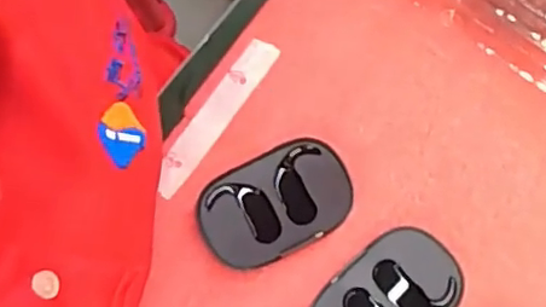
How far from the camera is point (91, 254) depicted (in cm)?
30.6

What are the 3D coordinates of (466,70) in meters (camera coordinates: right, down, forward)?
(0.119, -0.051, 0.431)

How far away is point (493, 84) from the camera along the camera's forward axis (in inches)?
16.80

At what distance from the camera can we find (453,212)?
408mm

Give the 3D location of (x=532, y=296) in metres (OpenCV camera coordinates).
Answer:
(0.146, 0.080, 0.386)

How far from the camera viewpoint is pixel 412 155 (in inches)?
16.55

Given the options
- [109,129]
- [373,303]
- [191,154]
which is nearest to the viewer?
[109,129]

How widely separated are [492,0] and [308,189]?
148 mm

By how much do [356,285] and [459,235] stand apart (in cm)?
6.9

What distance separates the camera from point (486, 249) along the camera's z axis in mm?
399

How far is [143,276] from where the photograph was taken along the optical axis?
331mm

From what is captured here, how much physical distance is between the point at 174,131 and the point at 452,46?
179 mm

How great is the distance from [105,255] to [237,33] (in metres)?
0.19

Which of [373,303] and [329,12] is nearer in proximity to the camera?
[373,303]

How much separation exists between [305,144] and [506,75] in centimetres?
13.3

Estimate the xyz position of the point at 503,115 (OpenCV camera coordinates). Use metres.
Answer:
(0.140, -0.023, 0.423)

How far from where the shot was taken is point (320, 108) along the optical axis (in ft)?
1.42

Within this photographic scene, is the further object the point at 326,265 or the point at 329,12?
the point at 329,12

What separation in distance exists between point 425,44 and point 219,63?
0.423 ft

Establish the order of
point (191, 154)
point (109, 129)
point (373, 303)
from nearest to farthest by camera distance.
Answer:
point (109, 129)
point (373, 303)
point (191, 154)

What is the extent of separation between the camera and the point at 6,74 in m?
0.24

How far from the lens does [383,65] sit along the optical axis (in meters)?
0.44

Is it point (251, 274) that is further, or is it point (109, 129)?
point (251, 274)
